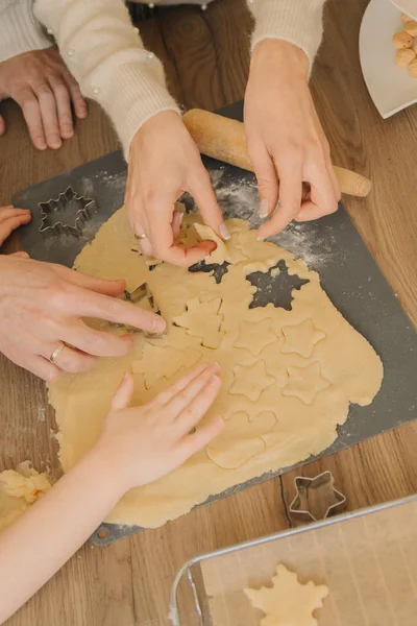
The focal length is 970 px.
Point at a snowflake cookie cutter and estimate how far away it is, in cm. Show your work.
Location: (66, 213)
Endpoints: (39, 227), (95, 201)
Size in the image = √((95 - 39)² + (227 - 201)²) = 62 px
Real size ≈ 7.2 cm
Distance from the camera = focal length × real size / size in the image = 970 × 7.2 / 62 = 112.6 cm
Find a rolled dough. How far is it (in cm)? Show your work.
Location: (252, 362)
Endpoints: (49, 387), (374, 356)
Size in the image = √((374 - 49)² + (387 - 356)²) = 326 px
Real size ≈ 32.7 cm
Distance from the camera = focal length × real size / size in the image = 970 × 32.7 / 326 = 97.3 cm
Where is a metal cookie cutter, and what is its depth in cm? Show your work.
Location: (316, 498)
Endpoints: (290, 506), (339, 491)
Size in the image = √((339 - 290)² + (506 - 491)²) = 51 px
Real size ≈ 4.8 cm
Distance from the camera = focal length × real size / size in the image = 970 × 4.8 / 51 = 91.3 cm
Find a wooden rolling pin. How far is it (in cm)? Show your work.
Location: (237, 152)
Endpoints: (185, 123), (368, 192)
Size in the image = √((368 - 185)² + (192 - 123)²) = 196 px
Real size ≈ 21.4 cm
Distance from the camera = focal length × real size / size in the image = 970 × 21.4 / 196 = 105.9 cm
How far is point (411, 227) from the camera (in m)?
1.01
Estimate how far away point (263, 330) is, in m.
0.98
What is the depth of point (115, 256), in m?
1.07
